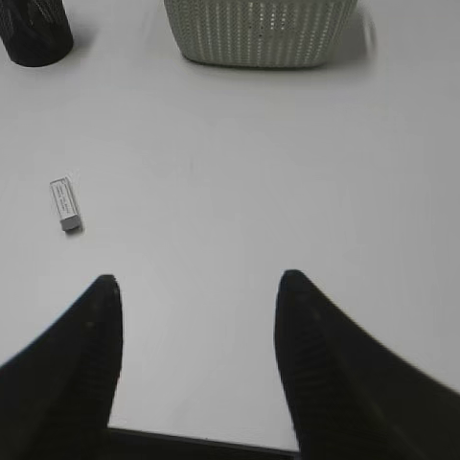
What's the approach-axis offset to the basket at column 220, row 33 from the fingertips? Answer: About 39.6 centimeters.
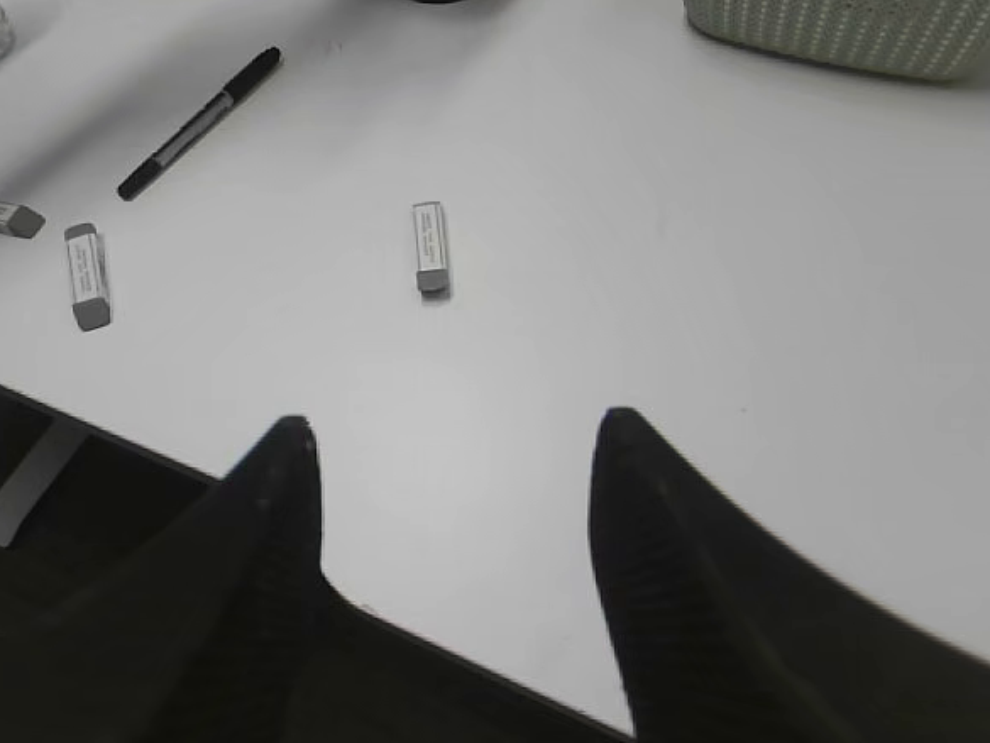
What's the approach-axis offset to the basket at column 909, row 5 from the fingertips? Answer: About 33.2 centimeters.
